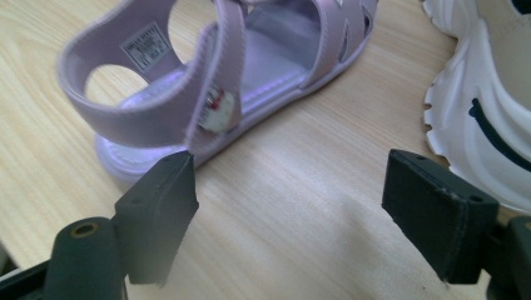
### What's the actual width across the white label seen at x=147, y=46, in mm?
19 millimeters

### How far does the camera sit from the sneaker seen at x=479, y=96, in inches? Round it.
4 inches

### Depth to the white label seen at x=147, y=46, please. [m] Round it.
0.13 meters

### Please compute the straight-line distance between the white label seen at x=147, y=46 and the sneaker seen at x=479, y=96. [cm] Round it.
15 centimeters

